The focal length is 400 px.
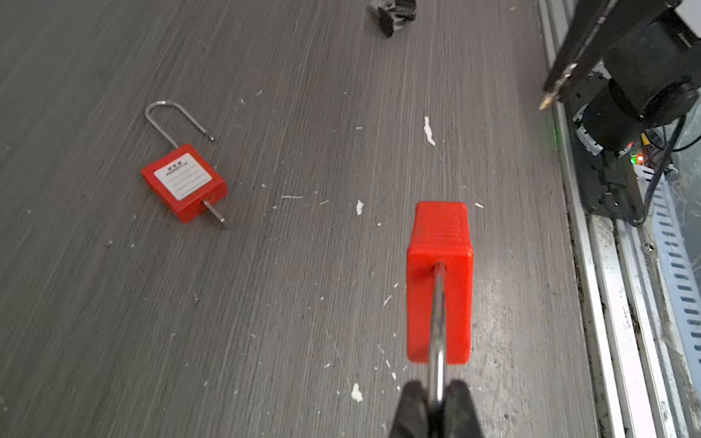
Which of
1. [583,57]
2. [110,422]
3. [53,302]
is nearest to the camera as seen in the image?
[583,57]

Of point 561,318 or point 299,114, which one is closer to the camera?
point 561,318

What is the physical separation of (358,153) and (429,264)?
0.891 feet

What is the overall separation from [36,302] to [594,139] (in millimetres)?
488

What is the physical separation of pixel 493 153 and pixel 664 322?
0.220 m

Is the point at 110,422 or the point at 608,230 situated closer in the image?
the point at 110,422

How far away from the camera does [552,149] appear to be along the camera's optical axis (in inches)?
15.93

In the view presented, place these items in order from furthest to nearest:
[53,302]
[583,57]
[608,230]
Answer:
[608,230] > [53,302] > [583,57]

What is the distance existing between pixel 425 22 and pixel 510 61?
117 mm

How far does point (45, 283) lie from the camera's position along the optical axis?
314 mm

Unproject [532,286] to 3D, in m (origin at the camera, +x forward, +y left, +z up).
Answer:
(0.338, -0.164, -0.057)

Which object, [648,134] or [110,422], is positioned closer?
[110,422]

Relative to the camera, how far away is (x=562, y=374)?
309 millimetres

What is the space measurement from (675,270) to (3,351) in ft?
1.752

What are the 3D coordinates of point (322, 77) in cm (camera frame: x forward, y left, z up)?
(41.3, 2.6, 13.8)

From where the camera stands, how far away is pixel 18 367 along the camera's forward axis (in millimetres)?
293

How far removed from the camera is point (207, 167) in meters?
0.336

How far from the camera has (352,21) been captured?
1.492 ft

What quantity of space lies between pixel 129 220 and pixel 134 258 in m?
0.030

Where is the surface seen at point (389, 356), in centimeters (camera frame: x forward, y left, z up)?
(30.7, -3.2, -9.5)

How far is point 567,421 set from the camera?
296 millimetres

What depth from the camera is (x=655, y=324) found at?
0.326 metres

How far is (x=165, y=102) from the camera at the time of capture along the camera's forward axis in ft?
1.246
